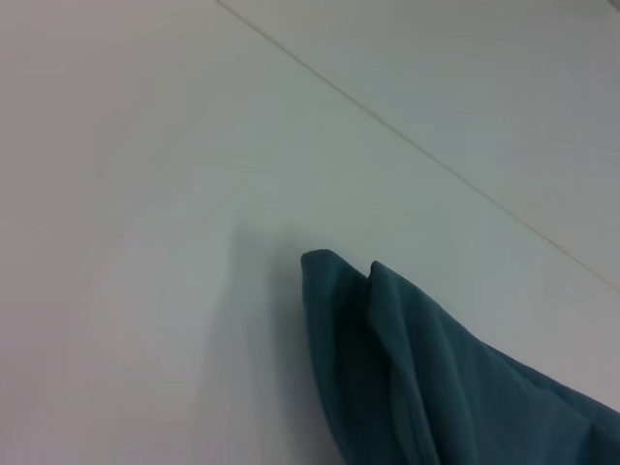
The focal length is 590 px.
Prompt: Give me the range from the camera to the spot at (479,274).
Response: 13.3 inches

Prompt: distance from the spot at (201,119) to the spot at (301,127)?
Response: 2.4 inches

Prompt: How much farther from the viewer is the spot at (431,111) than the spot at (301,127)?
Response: 3.4 inches

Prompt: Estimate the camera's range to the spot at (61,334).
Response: 7.5 inches

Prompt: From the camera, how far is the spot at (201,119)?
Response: 10.7 inches

